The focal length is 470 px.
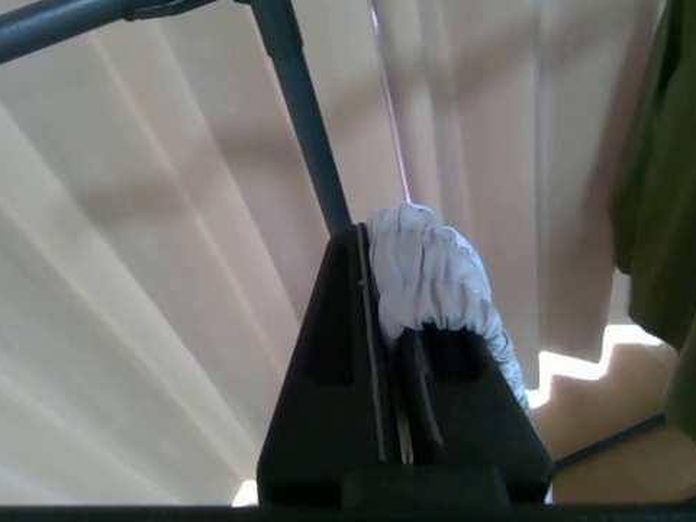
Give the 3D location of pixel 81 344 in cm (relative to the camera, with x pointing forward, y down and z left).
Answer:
(65.2, 11.8, 37.6)

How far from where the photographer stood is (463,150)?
641 millimetres

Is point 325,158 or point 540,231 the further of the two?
point 540,231

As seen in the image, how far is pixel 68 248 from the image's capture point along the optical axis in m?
0.556

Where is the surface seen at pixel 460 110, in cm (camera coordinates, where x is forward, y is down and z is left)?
(60.1, -19.2, -14.4)

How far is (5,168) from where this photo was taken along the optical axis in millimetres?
479

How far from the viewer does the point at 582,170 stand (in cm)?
74.9

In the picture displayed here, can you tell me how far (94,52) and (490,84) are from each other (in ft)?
1.473

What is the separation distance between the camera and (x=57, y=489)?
32.90 inches

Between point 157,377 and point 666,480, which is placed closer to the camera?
point 157,377

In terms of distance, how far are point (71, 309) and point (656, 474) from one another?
1.174 m

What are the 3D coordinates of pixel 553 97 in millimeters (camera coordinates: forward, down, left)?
(637, -222, -279)

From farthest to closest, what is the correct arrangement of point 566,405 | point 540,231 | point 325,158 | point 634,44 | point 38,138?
1. point 566,405
2. point 540,231
3. point 634,44
4. point 38,138
5. point 325,158

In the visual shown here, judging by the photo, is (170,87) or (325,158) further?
(170,87)

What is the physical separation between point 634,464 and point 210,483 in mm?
936

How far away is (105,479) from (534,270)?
2.939 ft

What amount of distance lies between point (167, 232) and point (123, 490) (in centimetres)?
62.0

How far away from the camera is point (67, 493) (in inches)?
33.47

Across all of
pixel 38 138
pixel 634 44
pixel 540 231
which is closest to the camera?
pixel 38 138

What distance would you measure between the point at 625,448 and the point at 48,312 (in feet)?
3.835

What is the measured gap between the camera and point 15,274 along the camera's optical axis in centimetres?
55.5

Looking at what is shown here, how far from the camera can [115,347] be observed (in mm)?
673

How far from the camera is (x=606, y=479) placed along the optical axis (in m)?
1.020
